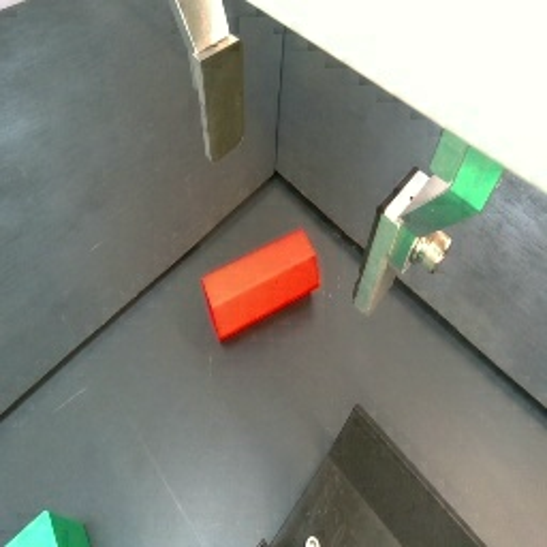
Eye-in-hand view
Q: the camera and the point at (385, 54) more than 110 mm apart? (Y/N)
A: N
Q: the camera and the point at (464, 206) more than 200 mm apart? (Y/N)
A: N
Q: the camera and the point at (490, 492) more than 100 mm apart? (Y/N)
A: Y
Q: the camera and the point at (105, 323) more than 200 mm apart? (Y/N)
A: Y
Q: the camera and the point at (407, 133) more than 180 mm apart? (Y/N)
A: Y
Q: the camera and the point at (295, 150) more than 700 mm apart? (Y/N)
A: N
